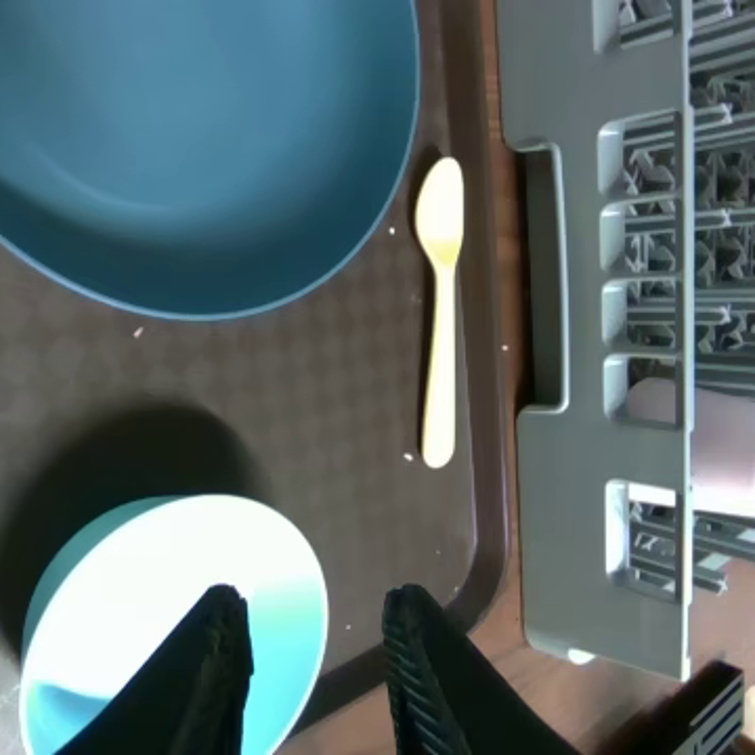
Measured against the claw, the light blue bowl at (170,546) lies left.
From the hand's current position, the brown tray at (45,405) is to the left.
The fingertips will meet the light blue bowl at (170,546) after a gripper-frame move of 55 millimeters to the left, 107 millimeters down and 144 millimeters forward.
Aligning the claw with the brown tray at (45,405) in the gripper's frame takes 97 millimeters to the left and 48 millimeters down.
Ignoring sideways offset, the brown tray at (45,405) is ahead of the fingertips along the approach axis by 151 millimeters.
